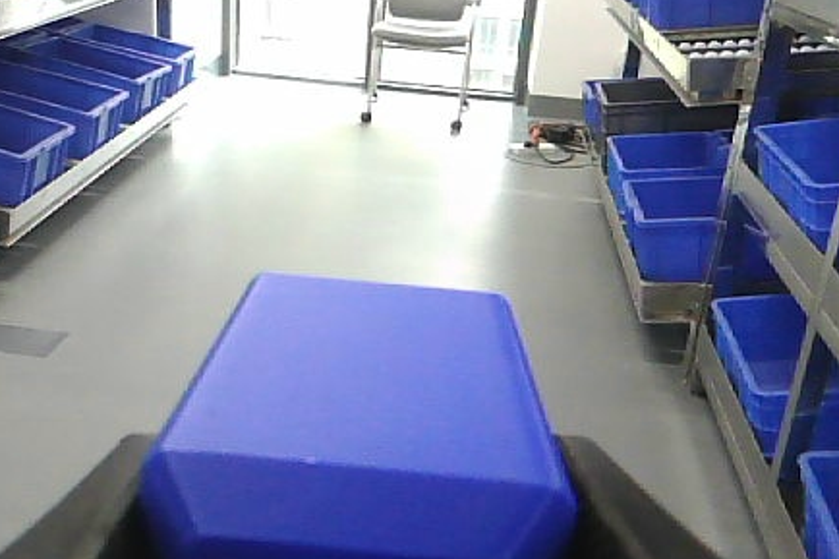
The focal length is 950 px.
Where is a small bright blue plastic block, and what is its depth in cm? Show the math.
Position in the image: (362, 453)
Edges: (144, 517), (575, 517)
Size in pixels = 575 - 144 = 431 px
True size ~ 4.7 cm
Depth = focal length * true size / size in pixels = 950 * 4.7 / 431 = 10.4 cm
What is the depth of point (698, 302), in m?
2.290
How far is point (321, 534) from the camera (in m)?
0.089
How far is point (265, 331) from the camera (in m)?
0.128
